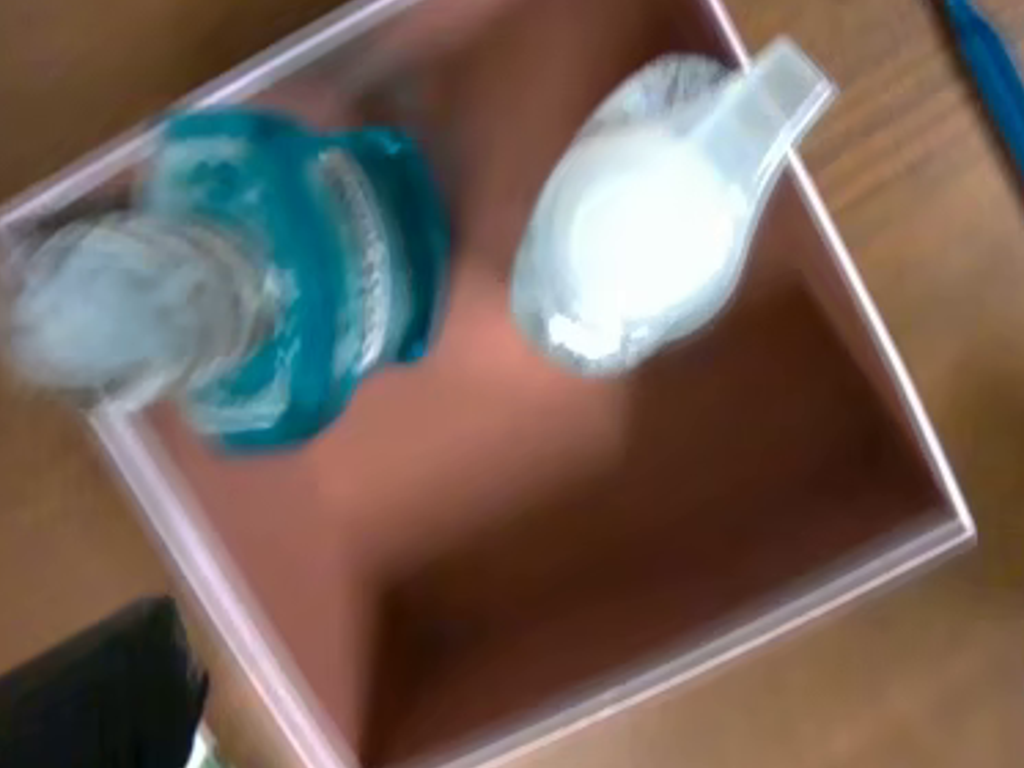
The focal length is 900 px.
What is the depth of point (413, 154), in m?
0.30
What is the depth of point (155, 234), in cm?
14.6
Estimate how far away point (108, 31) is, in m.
0.31
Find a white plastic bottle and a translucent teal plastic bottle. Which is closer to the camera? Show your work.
White plastic bottle: pixel (627, 242), depth ≈ 15.1 cm
Translucent teal plastic bottle: pixel (273, 283), depth ≈ 17.9 cm
Comparison: 15.1 < 17.9
Answer: white plastic bottle
